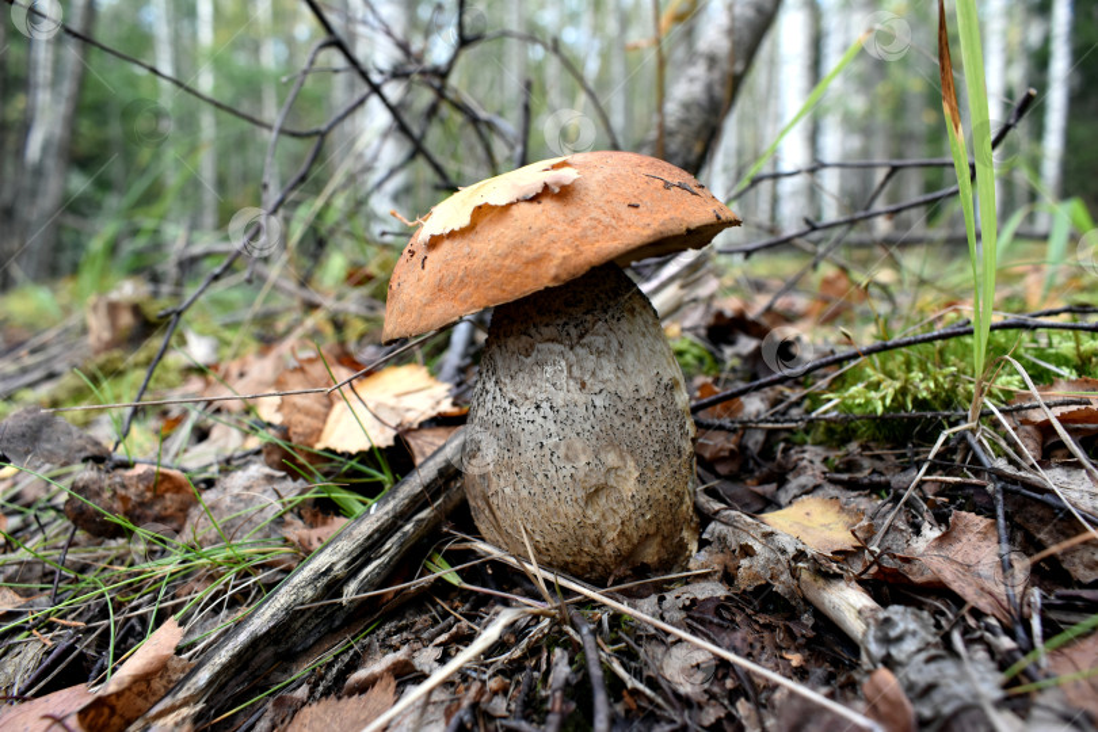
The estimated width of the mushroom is 3.2 inches.
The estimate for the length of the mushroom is 4.8 inches.
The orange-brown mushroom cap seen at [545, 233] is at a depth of 6.7 inches.
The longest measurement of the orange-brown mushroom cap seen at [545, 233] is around 3.2 inches.
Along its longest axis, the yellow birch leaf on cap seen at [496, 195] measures 1.7 inches.
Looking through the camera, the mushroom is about 8.0 inches away.
